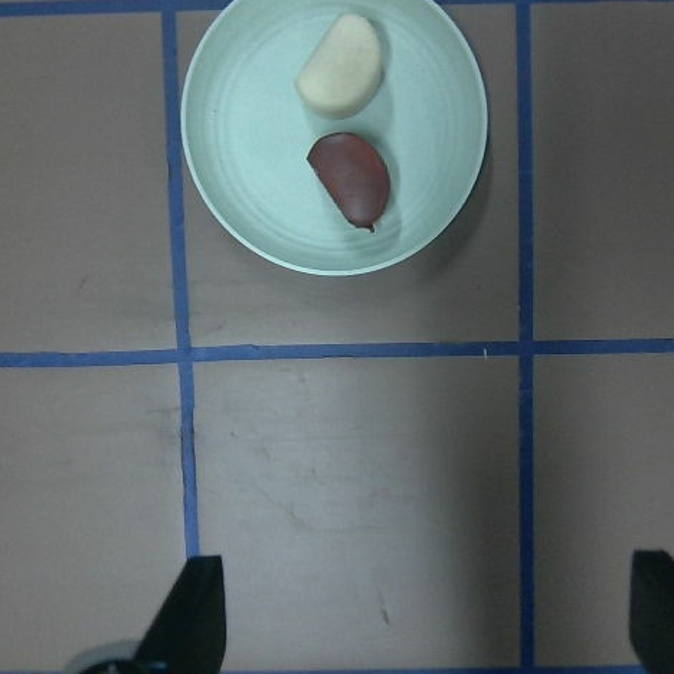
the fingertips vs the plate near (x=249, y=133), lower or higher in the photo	lower
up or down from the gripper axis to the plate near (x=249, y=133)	up
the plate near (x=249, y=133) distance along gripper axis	31.5 cm
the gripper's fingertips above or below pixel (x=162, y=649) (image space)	above
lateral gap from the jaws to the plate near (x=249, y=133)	left 9.6 cm
